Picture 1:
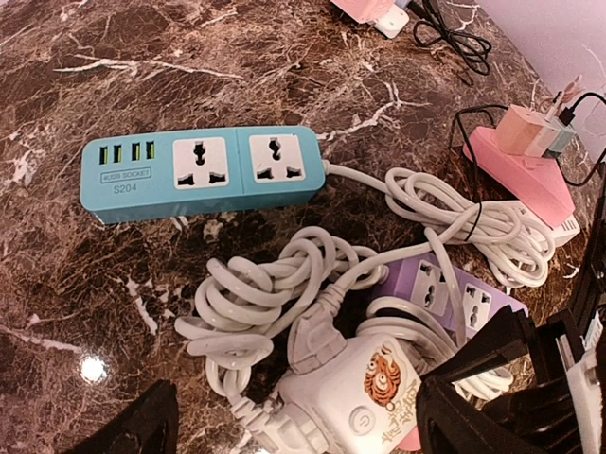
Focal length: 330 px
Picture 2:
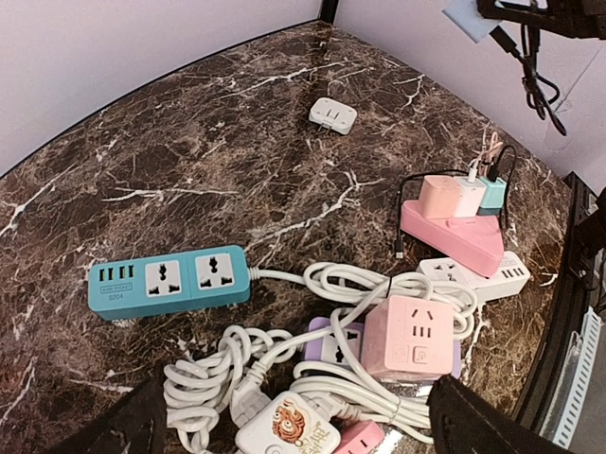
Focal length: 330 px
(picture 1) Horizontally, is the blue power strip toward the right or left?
left
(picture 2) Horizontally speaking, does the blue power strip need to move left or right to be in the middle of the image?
right
